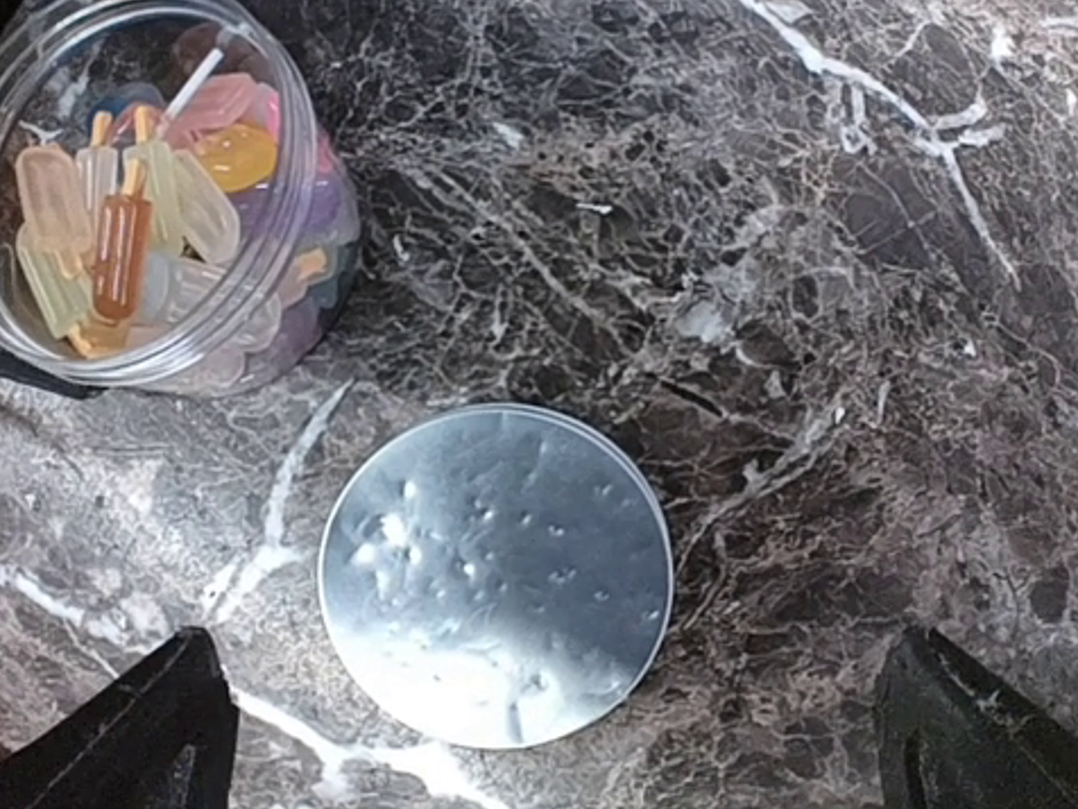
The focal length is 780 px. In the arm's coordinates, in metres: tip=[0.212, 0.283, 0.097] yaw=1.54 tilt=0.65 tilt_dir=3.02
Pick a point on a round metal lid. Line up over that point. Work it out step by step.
Round metal lid: pixel (499, 560)
Where the gripper would land: (533, 585)
Gap right in the picture ≈ -0.007 m
Gap up in the picture ≈ 0.006 m
Picture right, in the arm's axes = (cos(yaw), sin(yaw)) = (cos(1.54), sin(1.54)) = (0.031, 1.000)
Picture up, in the arm's axes = (-sin(yaw), cos(yaw)) = (-1.000, 0.031)
Move = gap right · picture right + gap up · picture up = -0.007 · (0.031, 1.000) + 0.006 · (-1.000, 0.031) = (-0.006, -0.007) m
New position = tip + move = (0.212, 0.283) + (-0.006, -0.007) = (0.206, 0.276) m
Distance to move = √((-0.006)² + (-0.007)²) = 0.009 m
Already lined up (within 0.02 m)? 0.009 < 0.02, so yes
